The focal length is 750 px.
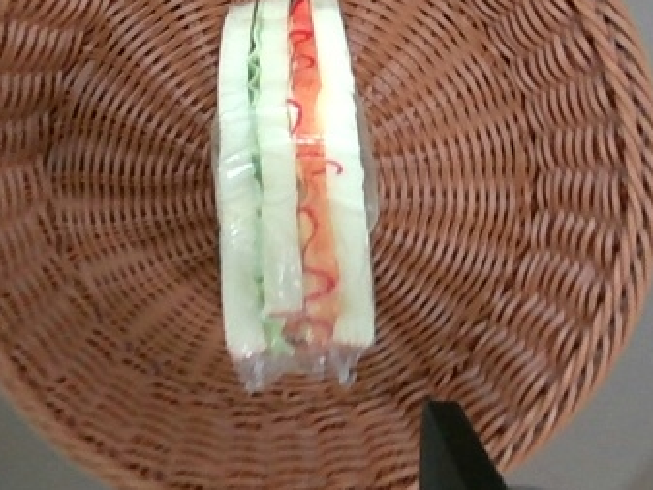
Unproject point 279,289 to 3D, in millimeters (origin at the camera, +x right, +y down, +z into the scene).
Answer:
(-15, 13, 233)

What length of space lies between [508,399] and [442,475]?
0.208m

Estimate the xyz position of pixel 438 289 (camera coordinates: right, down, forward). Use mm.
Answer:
(50, 19, 350)

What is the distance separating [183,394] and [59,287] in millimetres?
77

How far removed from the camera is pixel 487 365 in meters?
0.345

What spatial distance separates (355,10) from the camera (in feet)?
1.035

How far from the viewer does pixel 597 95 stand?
29.5cm

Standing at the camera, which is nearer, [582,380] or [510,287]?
[582,380]

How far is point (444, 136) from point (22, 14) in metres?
0.183

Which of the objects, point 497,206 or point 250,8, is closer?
point 250,8

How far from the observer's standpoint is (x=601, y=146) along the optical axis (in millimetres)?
302

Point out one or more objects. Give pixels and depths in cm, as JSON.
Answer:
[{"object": "sandwich", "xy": [295, 192], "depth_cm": 23.9}, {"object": "basket", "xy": [84, 179], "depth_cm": 33.4}]

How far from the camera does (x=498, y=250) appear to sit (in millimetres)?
345

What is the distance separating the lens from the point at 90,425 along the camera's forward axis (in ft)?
1.088

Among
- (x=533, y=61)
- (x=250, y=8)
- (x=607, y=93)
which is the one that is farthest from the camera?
(x=533, y=61)

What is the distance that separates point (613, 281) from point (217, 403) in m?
0.183

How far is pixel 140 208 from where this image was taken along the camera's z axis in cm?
33.6

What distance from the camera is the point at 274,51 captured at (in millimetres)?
253
